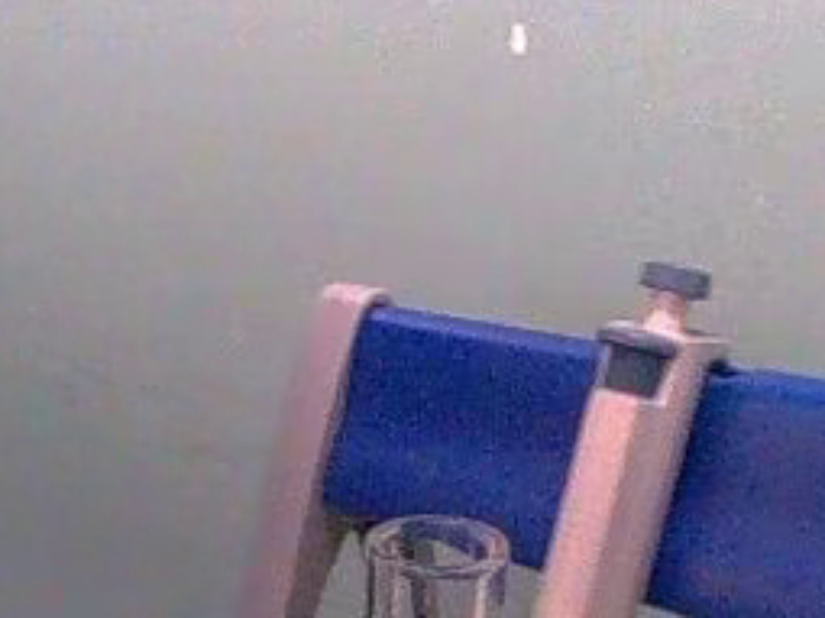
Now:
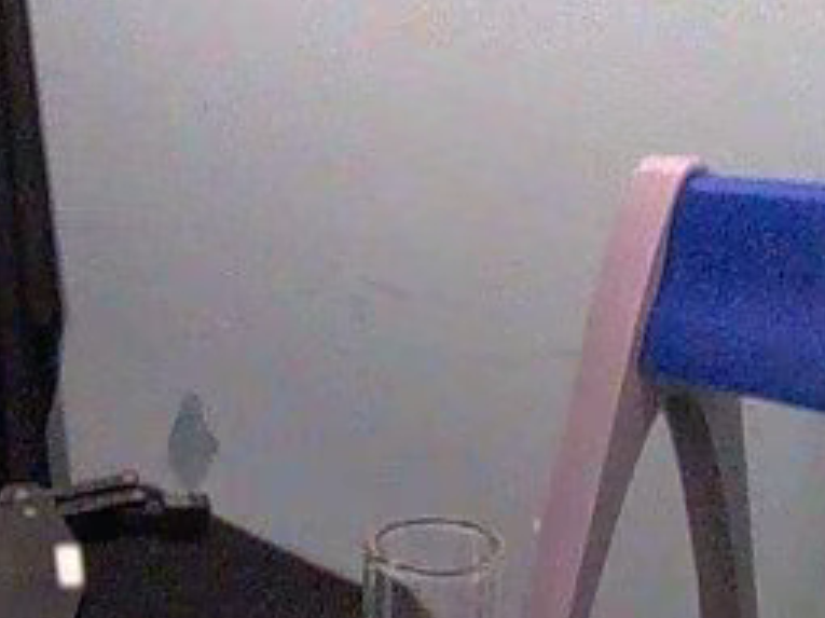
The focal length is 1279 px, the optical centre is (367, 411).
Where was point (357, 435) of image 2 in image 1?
[67, 522]
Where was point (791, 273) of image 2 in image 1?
[466, 412]
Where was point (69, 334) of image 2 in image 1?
out of view
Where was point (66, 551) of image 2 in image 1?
out of view
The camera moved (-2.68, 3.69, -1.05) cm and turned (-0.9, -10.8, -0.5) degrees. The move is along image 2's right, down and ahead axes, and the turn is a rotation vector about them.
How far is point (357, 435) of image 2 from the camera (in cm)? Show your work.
Match in image 1: (67, 522)
Lens distortion: small
Without the rotation = (67, 522) rotated by (0.9, 10.8, 0.5) degrees = (313, 498)
Shift in y = 498 − 435 = 63 px
Pixels from centre = 498 − 411 = 87 px
Depth = (focal length × move down − pixels from centre × move ahead) / shift = (1279 × 3.69 − 87 × (-1.05)) / 63 = (4719.51 − (-91.35)) / 63 = 4810.86 / 63 = 76.4 cm
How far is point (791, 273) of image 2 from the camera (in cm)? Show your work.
Match in image 1: (466, 412)
Lens distortion: small
Without the rotation = (466, 412) rotated by (0.9, 10.8, 0.5) degrees = (715, 394)
Shift in y = 394 − 273 = 121 px
Pixels from centre = 394 − 411 = -17 px
Depth = (focal length × move down − pixels from centre × move ahead) / shift = (1279 × 3.69 − (-17) × (-1.05)) / 121 = (4719.51 − 17.85) / 121 = 4701.66 / 121 = 38.9 cm
